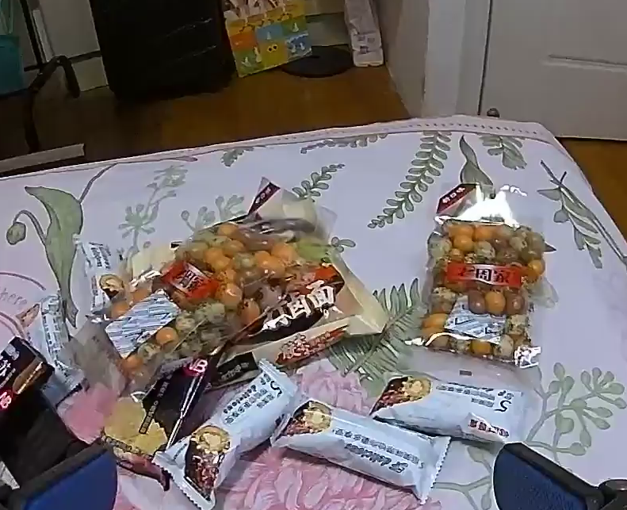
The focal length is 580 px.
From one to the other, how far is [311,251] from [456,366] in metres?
0.14

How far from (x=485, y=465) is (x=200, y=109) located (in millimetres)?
1521

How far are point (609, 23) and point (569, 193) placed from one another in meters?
0.99

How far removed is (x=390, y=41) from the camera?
5.556ft

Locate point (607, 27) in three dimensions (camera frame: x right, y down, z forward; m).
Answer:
(0.728, -0.585, 1.272)

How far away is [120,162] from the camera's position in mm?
670

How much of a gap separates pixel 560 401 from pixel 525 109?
1225mm

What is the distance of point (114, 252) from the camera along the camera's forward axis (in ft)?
1.61

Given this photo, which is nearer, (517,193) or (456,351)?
(456,351)

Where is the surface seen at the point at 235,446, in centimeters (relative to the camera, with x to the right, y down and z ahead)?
(-4.7, 11.3, 33.7)

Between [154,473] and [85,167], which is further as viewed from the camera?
[85,167]

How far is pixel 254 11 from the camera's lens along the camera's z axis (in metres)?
1.73

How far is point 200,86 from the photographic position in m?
1.74

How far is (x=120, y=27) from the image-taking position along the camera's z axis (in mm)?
1557

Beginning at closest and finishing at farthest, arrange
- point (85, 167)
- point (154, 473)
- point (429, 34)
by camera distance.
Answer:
point (154, 473) < point (85, 167) < point (429, 34)

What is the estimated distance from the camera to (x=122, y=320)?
0.39m

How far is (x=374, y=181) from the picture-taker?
1.864 feet

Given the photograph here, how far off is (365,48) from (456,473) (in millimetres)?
1686

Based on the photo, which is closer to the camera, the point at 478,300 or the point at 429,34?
the point at 478,300

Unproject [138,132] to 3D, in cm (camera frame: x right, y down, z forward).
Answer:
(-49.3, -35.4, 161.0)

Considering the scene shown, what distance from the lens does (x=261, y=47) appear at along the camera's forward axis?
1794mm

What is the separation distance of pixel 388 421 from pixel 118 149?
1.38 meters

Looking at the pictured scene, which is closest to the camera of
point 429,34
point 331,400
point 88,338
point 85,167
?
point 331,400
